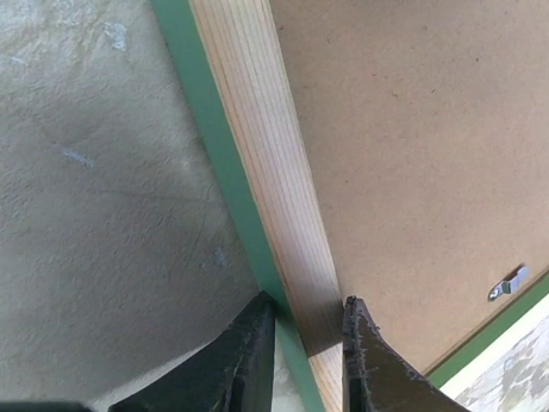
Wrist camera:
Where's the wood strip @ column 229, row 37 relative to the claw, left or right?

left

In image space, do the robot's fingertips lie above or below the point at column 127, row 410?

above

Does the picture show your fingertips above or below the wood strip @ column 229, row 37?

below

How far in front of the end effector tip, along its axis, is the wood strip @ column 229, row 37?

17mm

